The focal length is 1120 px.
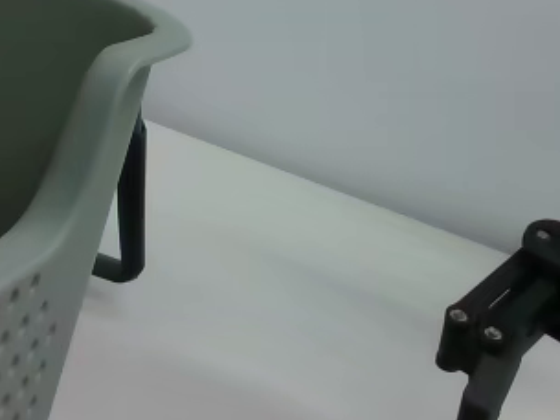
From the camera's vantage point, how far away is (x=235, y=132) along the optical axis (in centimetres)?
90.2

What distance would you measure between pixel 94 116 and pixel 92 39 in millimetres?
79

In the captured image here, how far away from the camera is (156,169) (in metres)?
0.794

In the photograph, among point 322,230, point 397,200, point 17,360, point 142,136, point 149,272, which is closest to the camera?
point 17,360

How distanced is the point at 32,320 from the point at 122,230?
28.9cm

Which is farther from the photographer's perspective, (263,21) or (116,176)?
(263,21)

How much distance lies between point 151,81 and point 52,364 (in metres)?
0.652

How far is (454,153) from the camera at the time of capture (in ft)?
2.809

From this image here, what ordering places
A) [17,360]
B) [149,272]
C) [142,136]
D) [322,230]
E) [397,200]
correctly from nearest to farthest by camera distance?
[17,360] → [142,136] → [149,272] → [322,230] → [397,200]

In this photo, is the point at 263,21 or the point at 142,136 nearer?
the point at 142,136

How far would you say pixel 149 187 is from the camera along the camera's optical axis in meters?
0.752

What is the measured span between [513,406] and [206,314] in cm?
16.8

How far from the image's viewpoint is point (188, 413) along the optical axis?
1.614 feet

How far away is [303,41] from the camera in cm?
86.7

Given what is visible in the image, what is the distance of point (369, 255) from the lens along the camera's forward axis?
2.470 ft

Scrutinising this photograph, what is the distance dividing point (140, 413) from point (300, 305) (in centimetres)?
17.6

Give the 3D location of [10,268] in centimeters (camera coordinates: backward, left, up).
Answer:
(-20.9, 5.0, -1.1)

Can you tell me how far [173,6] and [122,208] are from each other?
0.392 m

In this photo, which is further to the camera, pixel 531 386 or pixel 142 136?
pixel 531 386

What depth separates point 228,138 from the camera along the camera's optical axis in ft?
2.967

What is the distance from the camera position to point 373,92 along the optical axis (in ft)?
2.828

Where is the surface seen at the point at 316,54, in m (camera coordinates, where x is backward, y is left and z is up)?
(-0.867, -0.029, 0.122)

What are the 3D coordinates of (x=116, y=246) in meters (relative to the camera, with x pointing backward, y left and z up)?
(-0.625, 0.091, -0.021)
